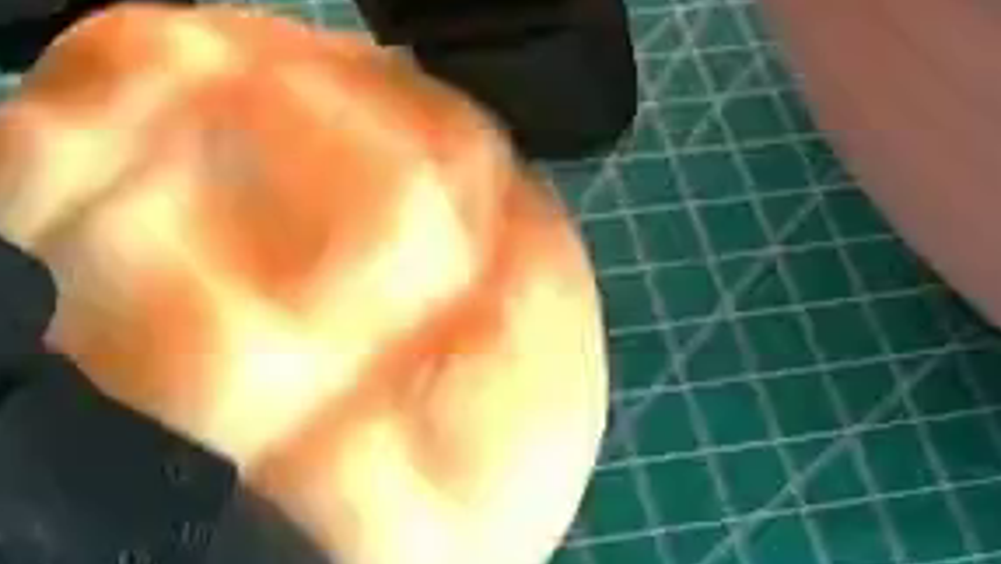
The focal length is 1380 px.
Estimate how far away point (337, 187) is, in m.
0.138
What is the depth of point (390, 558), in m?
0.132
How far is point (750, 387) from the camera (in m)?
0.182
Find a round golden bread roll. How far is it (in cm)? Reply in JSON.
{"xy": [288, 310], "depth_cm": 13.4}
